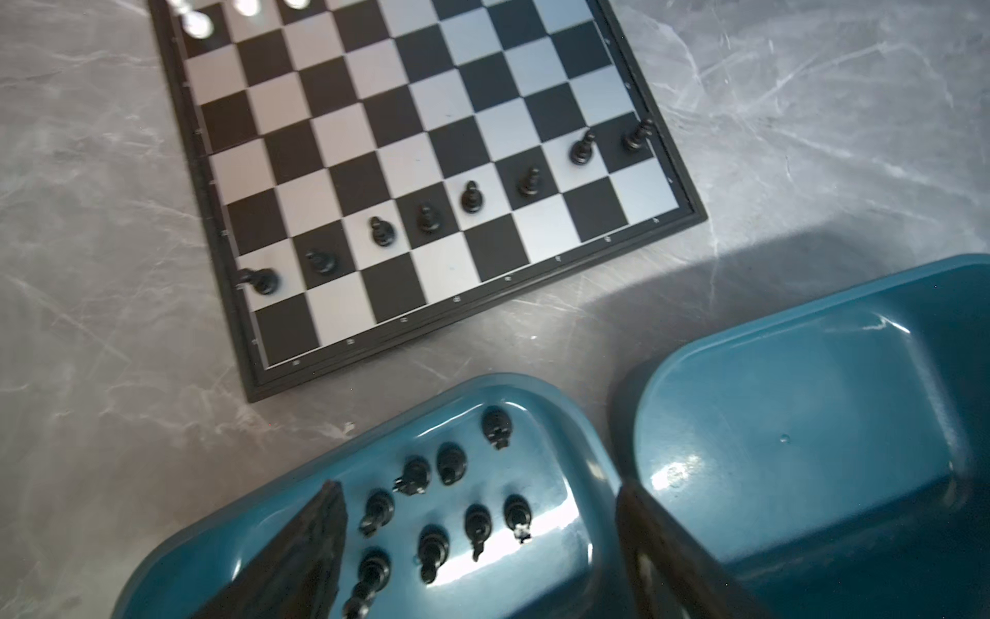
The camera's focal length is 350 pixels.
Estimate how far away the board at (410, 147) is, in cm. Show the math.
Actual span ≈ 31.4 cm
Endpoints: (199, 201), (645, 88)
Span in pixels = √((645 - 199)² + (201 - 88)²) = 460 px
Distance = focal length · actual span / span in pixels = 350 · 31.4 / 460 = 23.9 cm
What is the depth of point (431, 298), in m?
0.223
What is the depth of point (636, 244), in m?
0.229
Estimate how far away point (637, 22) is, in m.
0.278
